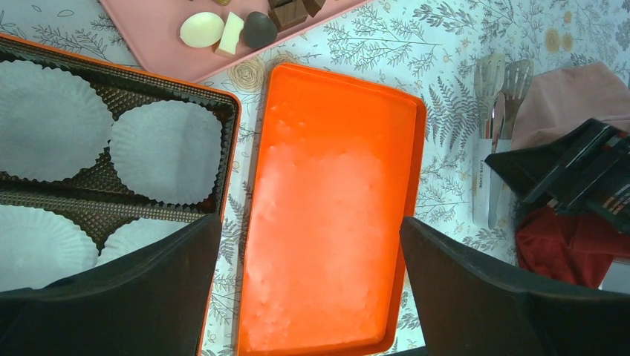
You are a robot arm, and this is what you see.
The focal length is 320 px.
Question: Range to pixel (107,205)?
Answer: 26.1 centimeters

Question: Need the camera-distance difference: pixel (318,53) minus pixel (446,309).
Answer: 25.0 centimeters

Question: depth check: pixel (492,261) vs pixel (84,248), which is farther
Answer: Pixel (84,248)

Question: Give me the range from the camera to pixel (255,213).
Answer: 33.4 centimeters

Question: Give an estimate of the distance between pixel (366,148) and pixel (255,213).
Answer: 15.1 centimeters

Question: From the camera, how far is pixel (366,148)?
Answer: 38.2 centimeters

Question: what's the real distance pixel (492,261) to pixel (446,309)
Answer: 2.1 centimeters

